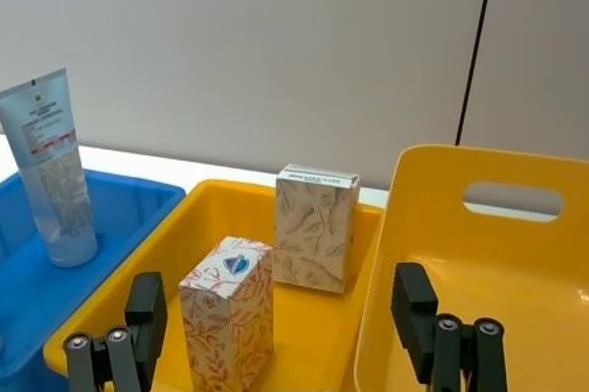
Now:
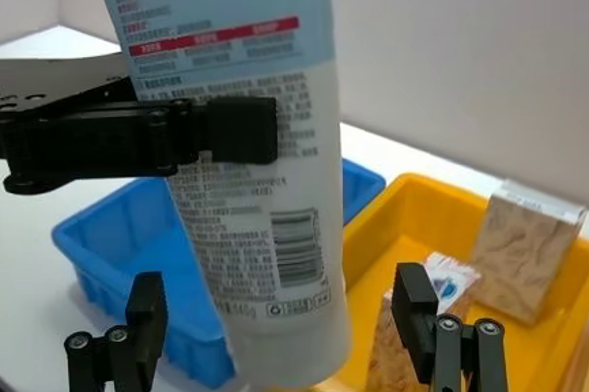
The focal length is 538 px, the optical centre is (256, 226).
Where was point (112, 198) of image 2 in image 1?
out of view
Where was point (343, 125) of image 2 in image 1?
[151, 157]
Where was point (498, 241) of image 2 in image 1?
[293, 221]
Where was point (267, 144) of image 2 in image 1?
moved
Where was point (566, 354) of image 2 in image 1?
[362, 302]
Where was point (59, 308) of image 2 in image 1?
out of view
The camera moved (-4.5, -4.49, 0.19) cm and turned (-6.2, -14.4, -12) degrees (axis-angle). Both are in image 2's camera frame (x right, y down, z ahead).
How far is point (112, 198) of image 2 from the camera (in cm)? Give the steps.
Same point in image 1: out of view, so can't triangulate
Depth ≈ 45.9 cm
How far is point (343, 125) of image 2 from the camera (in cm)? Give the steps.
Same point in image 1: (151, 157)
Lens distortion: small
With the camera's turn undone = (151, 157) rotated by (6.2, 14.4, 12) degrees = (309, 92)
Parallax in x = 309 - 343 = -34 px
Pixels from centre = 309 - 256 = 53 px
Depth = (focal length · move right - pixels from centre · move ahead) / parallax = (538 · (-4.5) - 53 · 0.19) / (-34) = (-2421 - 10.07) / (-34) = -2431.07 / (-34) = 71.5 cm
